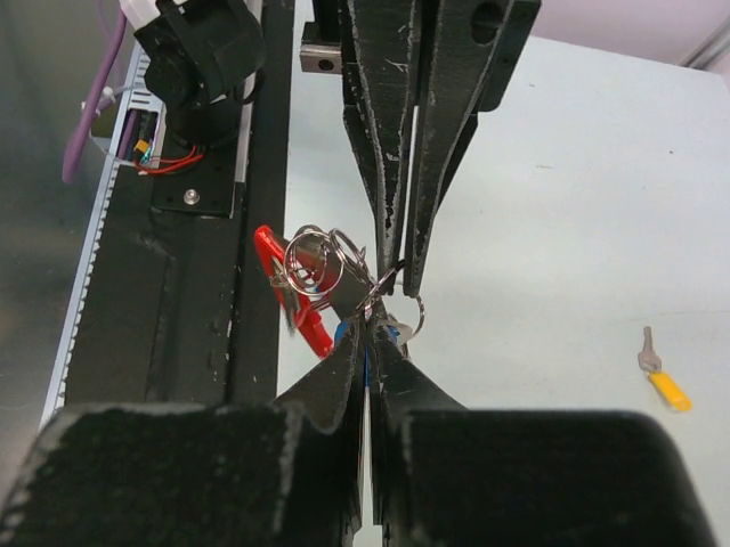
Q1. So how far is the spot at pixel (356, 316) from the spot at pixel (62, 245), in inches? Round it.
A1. 14 inches

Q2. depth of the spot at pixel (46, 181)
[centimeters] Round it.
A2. 40 centimeters

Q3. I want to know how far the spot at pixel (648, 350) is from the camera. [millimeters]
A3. 470 millimeters

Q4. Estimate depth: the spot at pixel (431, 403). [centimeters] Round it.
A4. 8 centimeters

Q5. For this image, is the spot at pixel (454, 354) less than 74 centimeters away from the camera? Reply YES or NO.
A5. YES

